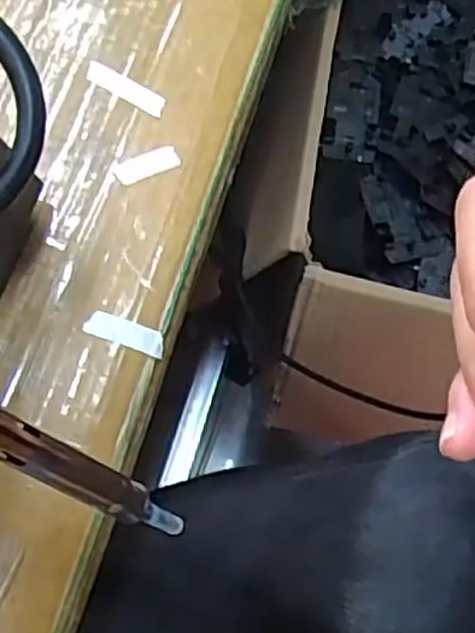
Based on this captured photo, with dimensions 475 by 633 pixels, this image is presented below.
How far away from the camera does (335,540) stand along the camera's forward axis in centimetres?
39.0

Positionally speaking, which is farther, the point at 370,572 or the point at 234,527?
the point at 234,527

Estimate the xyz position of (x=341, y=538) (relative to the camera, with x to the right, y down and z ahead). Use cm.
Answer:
(5.1, 10.9, 39.0)

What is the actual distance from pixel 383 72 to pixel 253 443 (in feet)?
1.592

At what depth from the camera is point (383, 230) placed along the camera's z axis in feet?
2.228

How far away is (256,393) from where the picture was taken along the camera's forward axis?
3.237 ft

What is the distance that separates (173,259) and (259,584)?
24.4 centimetres

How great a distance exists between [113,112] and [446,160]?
527mm

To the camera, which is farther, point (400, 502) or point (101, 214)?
point (400, 502)

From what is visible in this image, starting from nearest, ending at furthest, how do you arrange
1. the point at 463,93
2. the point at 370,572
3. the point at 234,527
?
the point at 370,572, the point at 234,527, the point at 463,93

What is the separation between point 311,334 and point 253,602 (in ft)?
0.996

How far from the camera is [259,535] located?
40.9cm

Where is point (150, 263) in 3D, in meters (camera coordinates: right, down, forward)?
(-0.021, -0.013, 0.190)

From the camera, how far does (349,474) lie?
42.7 cm

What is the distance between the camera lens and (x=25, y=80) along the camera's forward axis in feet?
0.507

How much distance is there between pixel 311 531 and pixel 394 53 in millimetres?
500

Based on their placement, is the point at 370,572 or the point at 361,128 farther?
the point at 361,128

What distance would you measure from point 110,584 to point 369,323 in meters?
0.337

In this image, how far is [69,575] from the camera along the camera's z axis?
0.163 m

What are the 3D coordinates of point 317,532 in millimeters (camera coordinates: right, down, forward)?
(40, 108, 396)

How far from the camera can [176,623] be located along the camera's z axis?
0.365m

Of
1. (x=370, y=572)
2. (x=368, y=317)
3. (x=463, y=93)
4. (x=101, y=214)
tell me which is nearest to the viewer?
(x=101, y=214)

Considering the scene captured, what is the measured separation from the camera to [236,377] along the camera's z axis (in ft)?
2.760
